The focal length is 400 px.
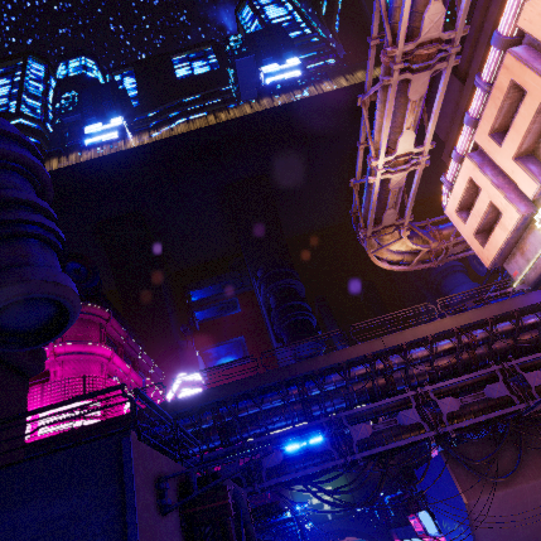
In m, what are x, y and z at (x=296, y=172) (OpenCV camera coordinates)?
(4.83, -19.05, 78.17)

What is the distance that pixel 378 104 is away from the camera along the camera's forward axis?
16.7 metres

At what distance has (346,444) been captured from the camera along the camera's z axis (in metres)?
22.3

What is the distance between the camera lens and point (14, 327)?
9841 millimetres

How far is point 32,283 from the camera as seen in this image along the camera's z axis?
9.02 metres

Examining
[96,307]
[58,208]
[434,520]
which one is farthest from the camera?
[58,208]

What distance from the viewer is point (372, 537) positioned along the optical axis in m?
51.3

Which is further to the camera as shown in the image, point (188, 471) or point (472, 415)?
point (472, 415)

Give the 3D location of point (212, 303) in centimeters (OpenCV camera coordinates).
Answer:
(-1170, 640, 7908)

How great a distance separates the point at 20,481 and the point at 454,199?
58.2 ft

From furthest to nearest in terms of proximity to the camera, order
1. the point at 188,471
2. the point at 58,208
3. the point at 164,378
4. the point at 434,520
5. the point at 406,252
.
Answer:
1. the point at 58,208
2. the point at 164,378
3. the point at 434,520
4. the point at 406,252
5. the point at 188,471

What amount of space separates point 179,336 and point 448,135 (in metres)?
65.1

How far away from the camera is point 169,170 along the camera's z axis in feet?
237

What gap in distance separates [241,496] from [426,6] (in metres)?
16.5

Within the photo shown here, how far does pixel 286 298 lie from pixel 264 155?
1087 inches

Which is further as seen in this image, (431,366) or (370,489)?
(370,489)

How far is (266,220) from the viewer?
76625mm

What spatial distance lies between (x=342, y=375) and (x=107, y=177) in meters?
64.0

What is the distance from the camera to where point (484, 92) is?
1555 centimetres

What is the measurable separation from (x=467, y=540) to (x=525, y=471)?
17.2 ft

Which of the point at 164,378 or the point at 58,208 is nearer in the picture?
the point at 164,378

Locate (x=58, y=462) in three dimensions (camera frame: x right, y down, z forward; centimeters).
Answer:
(-367, 330, 675)

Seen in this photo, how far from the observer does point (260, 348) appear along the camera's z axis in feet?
240
